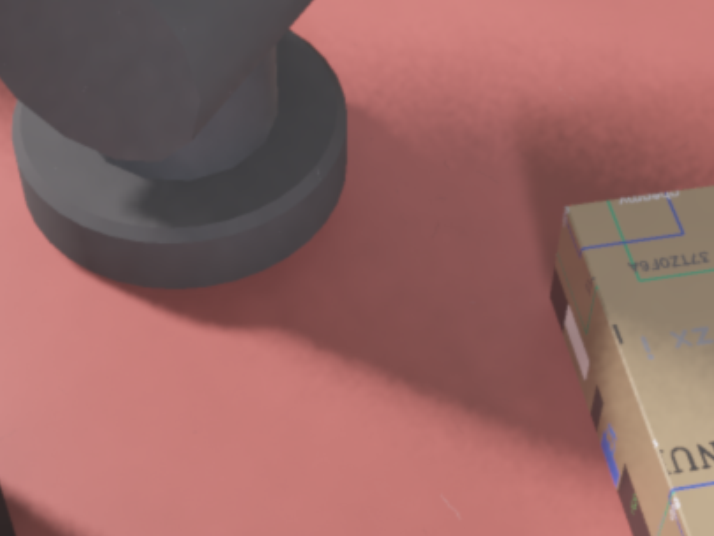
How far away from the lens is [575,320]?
0.570m

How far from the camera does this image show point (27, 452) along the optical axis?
55.6 cm

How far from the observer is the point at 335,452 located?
55.7 centimetres

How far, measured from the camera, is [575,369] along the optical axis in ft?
1.901

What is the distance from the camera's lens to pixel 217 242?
0.581m

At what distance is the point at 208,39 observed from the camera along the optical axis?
508 millimetres

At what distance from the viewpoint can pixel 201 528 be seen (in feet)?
1.763

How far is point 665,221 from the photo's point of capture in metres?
0.557

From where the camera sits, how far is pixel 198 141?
22.76 inches
